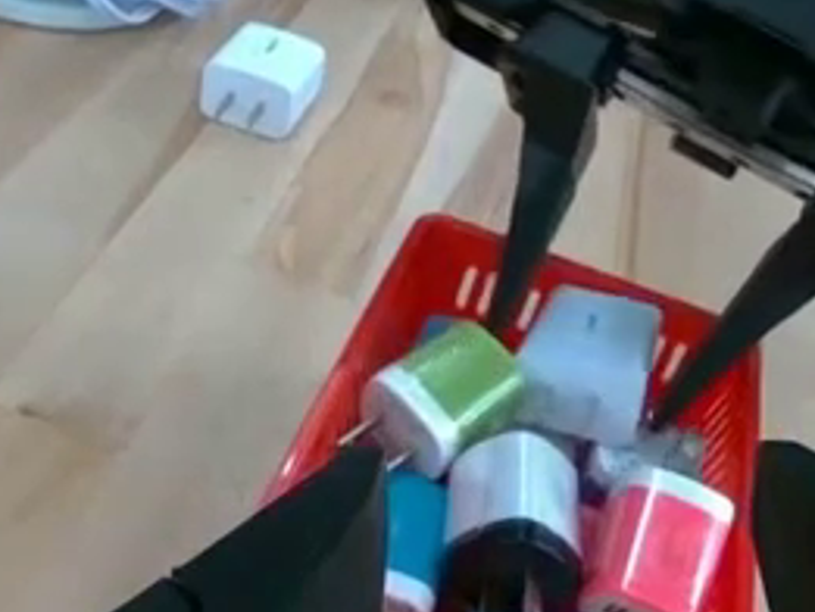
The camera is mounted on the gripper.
> To get the pink-and-white power adapter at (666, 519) more centred, should the arm rotate the camera a bit left?
no
> If something were placed exactly halfway between the pink-and-white power adapter and the white plug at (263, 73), would it appear to the right of the pink-and-white power adapter?
no
> If you convert top-origin pixel y to y-up coordinates using y' = height - y, which has the smaller y', the white plug or the pink-and-white power adapter?
the pink-and-white power adapter
> If the camera faces along -z, as in OpenGL, which would have the larger z coordinate, the white plug or the pink-and-white power adapter?
the pink-and-white power adapter
> If we cropped this photo down to only its left half, would the white plug still be in it?
yes
> Does reaching the white plug with the camera take a longer move than reaching the pink-and-white power adapter?
yes
